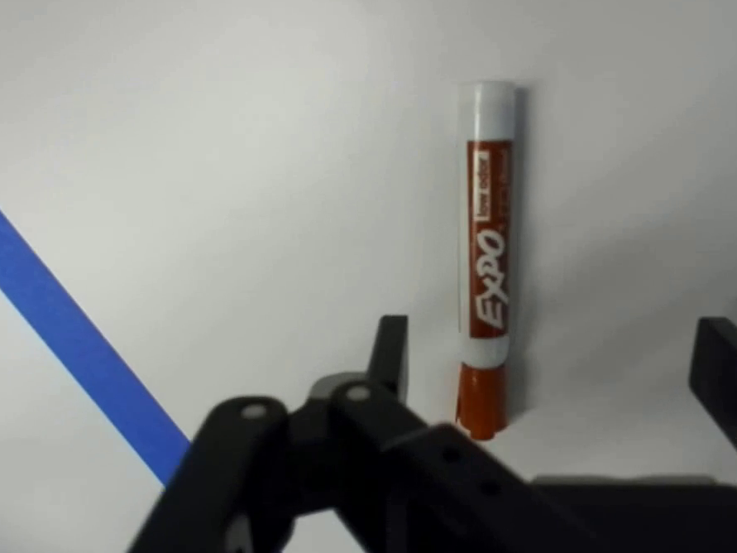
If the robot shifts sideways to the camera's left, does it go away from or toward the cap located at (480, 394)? away from
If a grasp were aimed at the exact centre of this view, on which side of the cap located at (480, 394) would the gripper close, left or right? left
